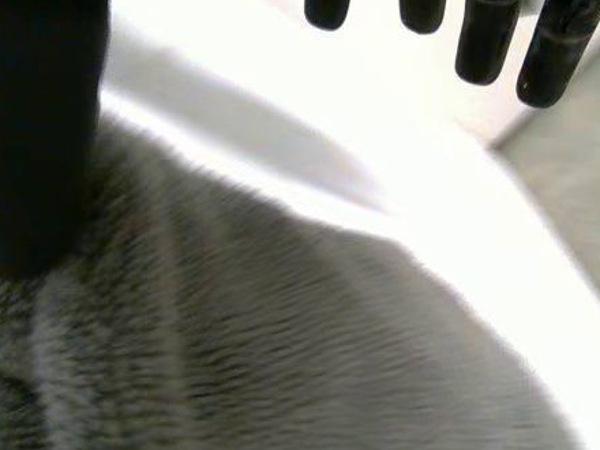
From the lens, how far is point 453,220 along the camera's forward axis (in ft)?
1.783

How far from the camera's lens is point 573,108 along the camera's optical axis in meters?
0.768

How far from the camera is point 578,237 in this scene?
699mm

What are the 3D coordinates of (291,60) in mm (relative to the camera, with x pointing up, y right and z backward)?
(173, -9, -565)

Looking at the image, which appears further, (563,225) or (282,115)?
(563,225)

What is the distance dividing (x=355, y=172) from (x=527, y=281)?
22.8 centimetres

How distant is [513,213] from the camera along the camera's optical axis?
678 mm

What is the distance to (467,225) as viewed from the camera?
555 mm

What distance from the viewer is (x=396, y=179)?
20.49 inches

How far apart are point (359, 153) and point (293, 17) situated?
0.245 m

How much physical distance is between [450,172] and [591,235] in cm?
21.8

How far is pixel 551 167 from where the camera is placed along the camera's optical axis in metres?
0.767

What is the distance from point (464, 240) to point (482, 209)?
0.364 ft

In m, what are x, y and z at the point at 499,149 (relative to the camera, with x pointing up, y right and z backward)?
(0.121, 0.321, -0.850)

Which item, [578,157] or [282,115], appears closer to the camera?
[282,115]

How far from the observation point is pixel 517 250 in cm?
59.9

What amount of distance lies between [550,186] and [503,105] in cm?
14.0

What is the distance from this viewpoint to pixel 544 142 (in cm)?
79.1

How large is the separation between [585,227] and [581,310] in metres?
0.157

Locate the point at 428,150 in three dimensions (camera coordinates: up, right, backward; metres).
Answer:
(0.089, 0.155, -0.641)
